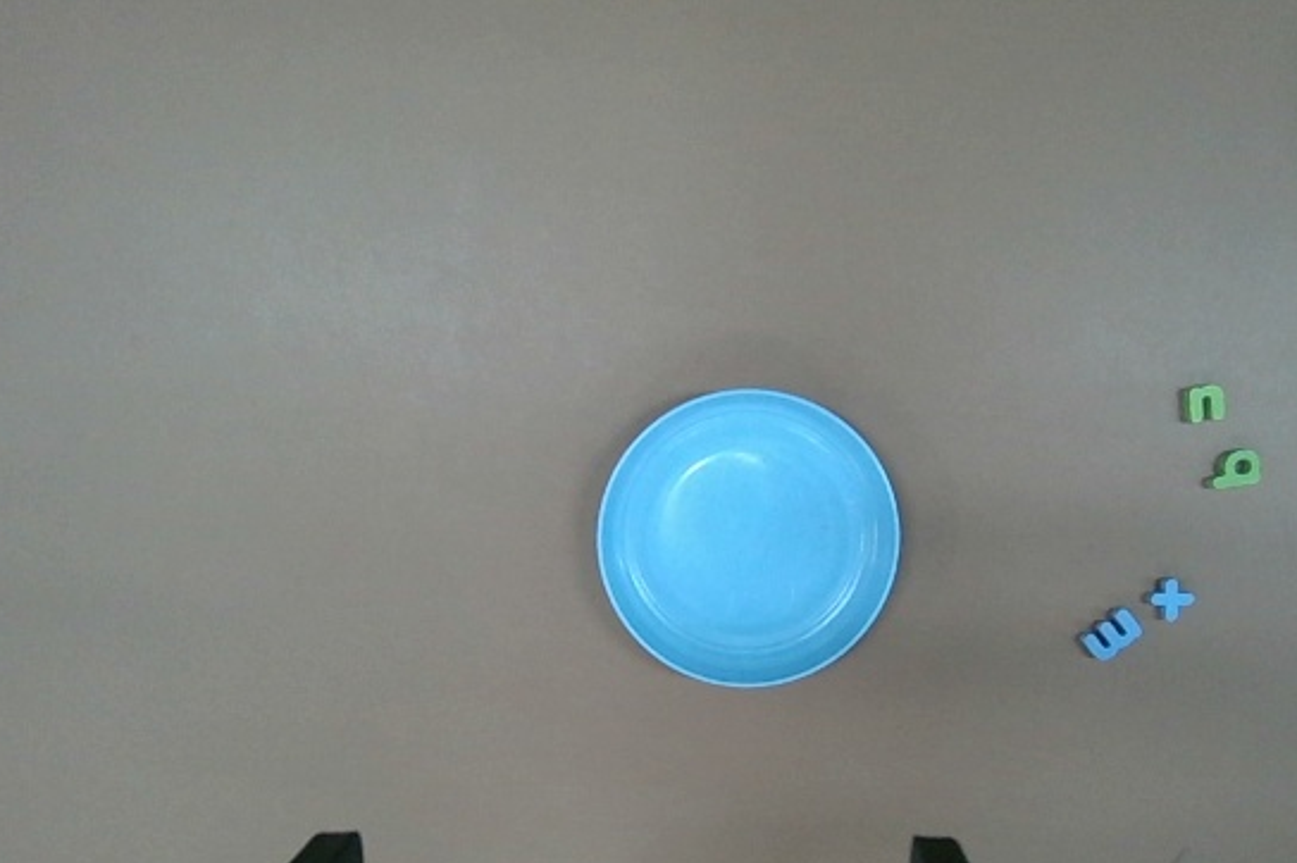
What would you say the width of the blue plate at (747, 530) is (inches)? Round it.
~8 in

Can you tell how far the blue plate at (747, 530) is from the camera (inches)? Round it.
~25 in

